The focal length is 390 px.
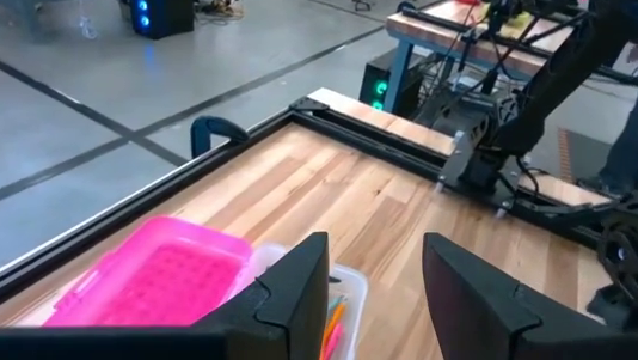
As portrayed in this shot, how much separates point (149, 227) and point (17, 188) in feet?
5.347

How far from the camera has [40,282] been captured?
1.392ft

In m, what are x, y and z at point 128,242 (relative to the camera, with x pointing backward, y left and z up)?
(-0.466, 0.222, -0.073)

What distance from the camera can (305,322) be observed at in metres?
0.073

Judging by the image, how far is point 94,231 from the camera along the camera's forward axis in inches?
18.49

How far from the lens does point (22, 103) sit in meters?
2.246

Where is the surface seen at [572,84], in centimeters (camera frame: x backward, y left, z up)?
(-44.5, -30.7, 11.6)

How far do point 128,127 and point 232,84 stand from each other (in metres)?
0.820

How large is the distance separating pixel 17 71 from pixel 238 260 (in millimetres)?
2827

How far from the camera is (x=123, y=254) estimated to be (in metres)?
0.452

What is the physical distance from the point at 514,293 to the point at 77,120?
2515 millimetres

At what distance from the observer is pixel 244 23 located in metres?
3.837

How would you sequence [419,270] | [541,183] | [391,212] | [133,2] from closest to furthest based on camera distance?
[419,270] < [391,212] < [541,183] < [133,2]

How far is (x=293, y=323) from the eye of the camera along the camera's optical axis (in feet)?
0.210

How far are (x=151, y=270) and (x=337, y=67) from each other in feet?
9.902

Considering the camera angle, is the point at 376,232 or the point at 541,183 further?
the point at 541,183

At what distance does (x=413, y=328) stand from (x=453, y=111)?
2.202 metres

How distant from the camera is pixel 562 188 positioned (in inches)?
26.92

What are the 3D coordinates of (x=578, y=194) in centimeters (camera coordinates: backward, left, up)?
(-67.4, -47.7, -2.6)

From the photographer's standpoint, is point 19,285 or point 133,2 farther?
point 133,2

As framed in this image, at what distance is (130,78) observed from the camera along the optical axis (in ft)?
8.687

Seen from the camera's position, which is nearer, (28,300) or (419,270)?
(28,300)

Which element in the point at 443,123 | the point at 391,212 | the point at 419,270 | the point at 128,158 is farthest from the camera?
the point at 443,123
